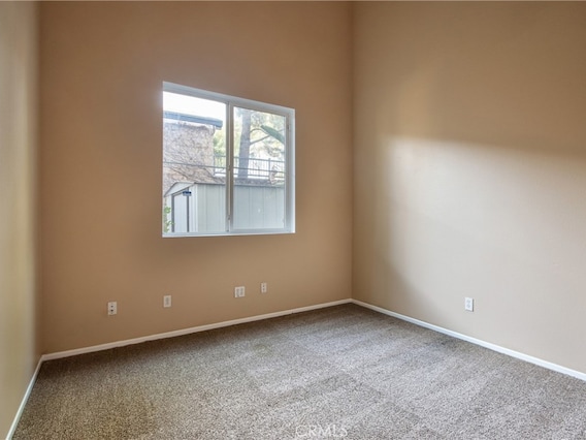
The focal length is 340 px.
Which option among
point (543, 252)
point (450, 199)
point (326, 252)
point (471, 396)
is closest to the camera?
point (471, 396)

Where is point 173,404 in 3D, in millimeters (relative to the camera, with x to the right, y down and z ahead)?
(-708, 1094, 2052)

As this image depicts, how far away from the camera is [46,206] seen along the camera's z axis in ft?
8.65

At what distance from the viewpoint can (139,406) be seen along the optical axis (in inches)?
79.9

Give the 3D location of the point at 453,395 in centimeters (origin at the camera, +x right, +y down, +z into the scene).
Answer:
(100, 109, 213)

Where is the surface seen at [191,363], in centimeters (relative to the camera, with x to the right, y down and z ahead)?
(-76, 107, 259)

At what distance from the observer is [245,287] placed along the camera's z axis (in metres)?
3.53

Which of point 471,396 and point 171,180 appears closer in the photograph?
point 471,396

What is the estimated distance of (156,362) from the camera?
2.61 m

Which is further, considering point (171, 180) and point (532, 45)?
point (171, 180)

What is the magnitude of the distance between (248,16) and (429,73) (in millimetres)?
1889

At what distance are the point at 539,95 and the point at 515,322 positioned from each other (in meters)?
1.73

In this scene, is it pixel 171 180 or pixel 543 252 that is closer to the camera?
pixel 543 252

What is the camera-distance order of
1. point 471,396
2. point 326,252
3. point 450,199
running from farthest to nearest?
point 326,252 → point 450,199 → point 471,396

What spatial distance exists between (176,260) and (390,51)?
3077 millimetres

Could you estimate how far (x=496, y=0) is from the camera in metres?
2.72

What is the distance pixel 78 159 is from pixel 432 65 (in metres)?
3.21

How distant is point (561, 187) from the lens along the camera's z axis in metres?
2.41

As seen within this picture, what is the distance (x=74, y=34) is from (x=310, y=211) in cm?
264

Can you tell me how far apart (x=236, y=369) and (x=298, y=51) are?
10.7 ft

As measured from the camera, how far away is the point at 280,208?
3.87 m

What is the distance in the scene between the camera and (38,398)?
2.11 m

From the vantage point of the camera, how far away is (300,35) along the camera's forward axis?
383cm
